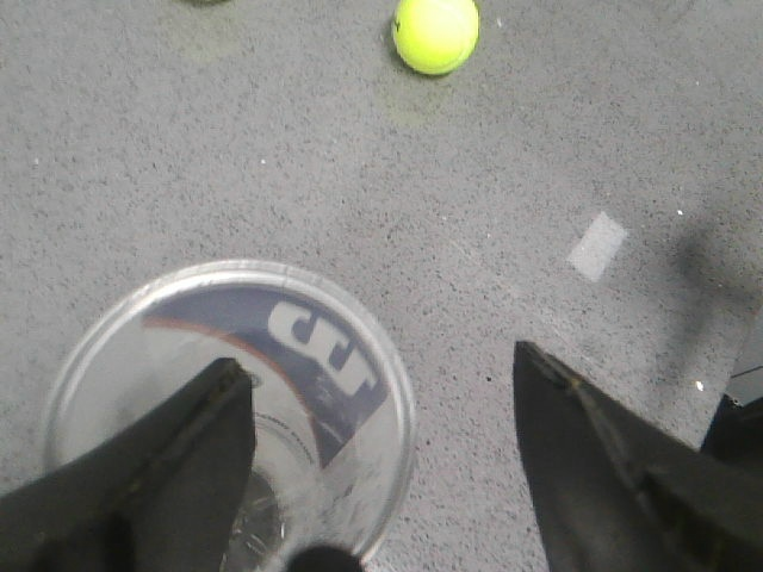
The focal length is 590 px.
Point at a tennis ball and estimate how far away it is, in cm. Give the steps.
Location: (435, 32)
Edges: (394, 37), (477, 37)
Span in the image = 477 - 394 = 83 px
Actual span ~ 6.2 cm
Depth = focal length * actual span / span in the image = 590 * 6.2 / 83 = 44.1 cm
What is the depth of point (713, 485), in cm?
7.1
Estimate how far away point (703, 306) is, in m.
0.45
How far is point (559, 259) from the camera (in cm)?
42.8
